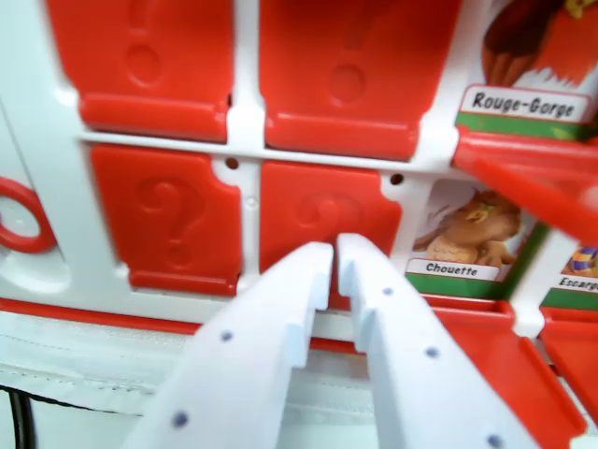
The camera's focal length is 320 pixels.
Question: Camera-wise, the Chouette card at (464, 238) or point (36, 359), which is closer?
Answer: the Chouette card at (464, 238)

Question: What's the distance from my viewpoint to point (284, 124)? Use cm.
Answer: 5.5 centimeters

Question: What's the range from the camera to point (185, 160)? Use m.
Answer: 0.061 meters

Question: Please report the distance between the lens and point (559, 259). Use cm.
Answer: 7.0 centimeters

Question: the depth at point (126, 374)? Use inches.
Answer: 3.7 inches

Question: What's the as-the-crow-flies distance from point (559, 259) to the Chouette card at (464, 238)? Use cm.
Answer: 1.9 centimeters

